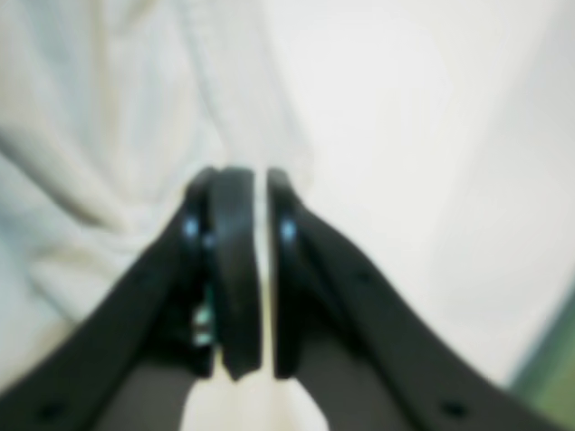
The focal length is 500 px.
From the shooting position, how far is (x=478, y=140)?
0.688ft

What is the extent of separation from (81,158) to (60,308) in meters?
0.047

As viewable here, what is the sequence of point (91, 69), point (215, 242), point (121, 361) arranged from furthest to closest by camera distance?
1. point (91, 69)
2. point (215, 242)
3. point (121, 361)

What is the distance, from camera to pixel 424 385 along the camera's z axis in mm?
62

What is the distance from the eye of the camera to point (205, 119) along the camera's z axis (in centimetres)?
16.3

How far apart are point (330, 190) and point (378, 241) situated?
1.17 inches

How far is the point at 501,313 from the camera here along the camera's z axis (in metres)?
0.229

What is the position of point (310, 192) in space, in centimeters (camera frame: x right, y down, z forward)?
(0.8, -0.8, 18.1)

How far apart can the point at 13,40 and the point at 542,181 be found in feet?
0.699

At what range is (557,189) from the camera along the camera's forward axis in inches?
9.15

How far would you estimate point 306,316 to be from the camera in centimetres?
9.1

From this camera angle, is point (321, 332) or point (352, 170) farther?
point (352, 170)

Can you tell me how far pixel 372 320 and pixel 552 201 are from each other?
0.192 m

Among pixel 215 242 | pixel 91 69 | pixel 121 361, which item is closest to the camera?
pixel 121 361

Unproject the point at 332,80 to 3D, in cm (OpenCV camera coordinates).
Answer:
(1.5, -4.7, 17.9)

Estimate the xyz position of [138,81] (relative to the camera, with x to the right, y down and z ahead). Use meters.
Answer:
(-0.046, -0.041, 0.153)

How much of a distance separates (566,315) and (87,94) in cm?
23.5

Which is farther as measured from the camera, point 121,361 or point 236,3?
point 236,3

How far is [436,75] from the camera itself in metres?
0.197

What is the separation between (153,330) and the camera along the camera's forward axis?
0.240 feet

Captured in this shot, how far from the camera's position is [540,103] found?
0.221 metres

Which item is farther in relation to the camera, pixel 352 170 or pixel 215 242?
pixel 352 170
